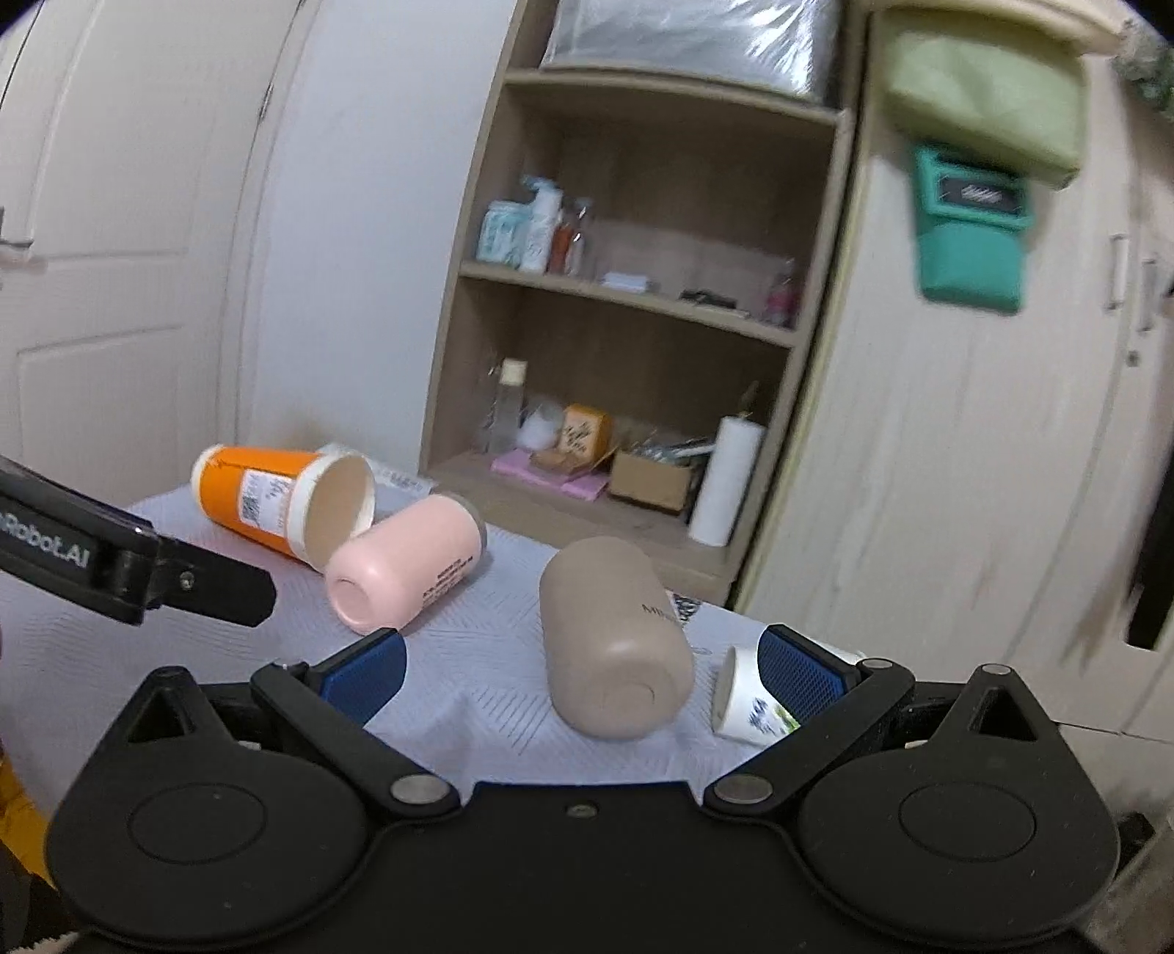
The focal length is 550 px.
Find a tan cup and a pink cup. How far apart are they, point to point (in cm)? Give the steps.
Tan cup: pixel (617, 646), depth ≈ 25.4 cm
Pink cup: pixel (404, 566), depth ≈ 29.8 cm
Offset across the image ≈ 12.2 cm
Depth offset = 29.8 - 25.4 = 4.4 cm
Straight-line distance = sqrt(offset across the image^2 + depth offset^2) = sqrt(12.2^2 + 4.4^2) = 13.0 cm
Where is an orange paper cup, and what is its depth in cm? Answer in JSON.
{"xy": [272, 507], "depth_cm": 31.9}
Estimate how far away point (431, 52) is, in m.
0.93
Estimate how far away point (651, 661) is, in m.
0.25
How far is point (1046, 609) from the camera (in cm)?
51.5
